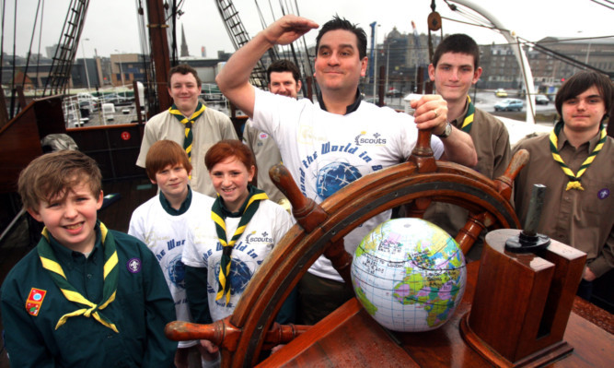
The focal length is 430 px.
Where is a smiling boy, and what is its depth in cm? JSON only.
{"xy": [467, 120], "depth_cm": 156.8}
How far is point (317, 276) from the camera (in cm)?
137.1
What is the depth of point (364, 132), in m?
1.268
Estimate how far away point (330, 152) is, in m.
1.266
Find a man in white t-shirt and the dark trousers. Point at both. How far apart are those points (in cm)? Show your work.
Man in white t-shirt: pixel (335, 132), depth ~ 127.7 cm
Dark trousers: pixel (320, 297), depth ~ 137.1 cm
Offset in the image plane ~ 51.8 cm
Depth offset = 137.1 - 127.7 = 9.4 cm
Distance = sqrt(offset in the image plane**2 + depth offset**2) = sqrt(51.8**2 + 9.4**2) = 52.6 cm
